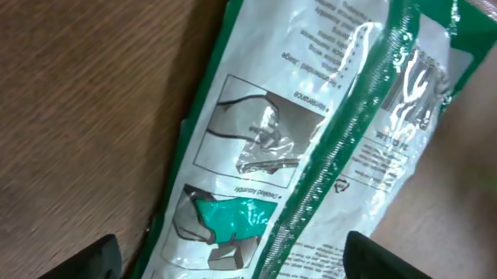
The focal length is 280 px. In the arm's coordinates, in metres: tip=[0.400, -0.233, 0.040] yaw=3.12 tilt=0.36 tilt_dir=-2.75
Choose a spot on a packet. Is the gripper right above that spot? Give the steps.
Packet: pixel (341, 67)
Going straight down, the gripper lands at: (208, 205)
Gap right in the image ≈ 0.060 m
Gap up in the image ≈ 0.057 m
Image right, in the arm's axes = (cos(yaw), sin(yaw)) = (cos(3.12), sin(3.12)) = (-1.000, 0.022)
Image up, in the arm's axes = (-sin(yaw), cos(yaw)) = (-0.022, -1.000)
Move = gap right * image right + gap up * image up = 0.060 * (-1.000, 0.022) + 0.057 * (-0.022, -1.000) = (-0.061, -0.056) m
Goal = tip + move = (0.400, -0.233) + (-0.061, -0.056) = (0.339, -0.289) m
Length of the move = sqrt((-0.061)^2 + (-0.056)^2) = 0.083 m
Lined up (within 0.02 m)? 0.083 >= 0.02, so no
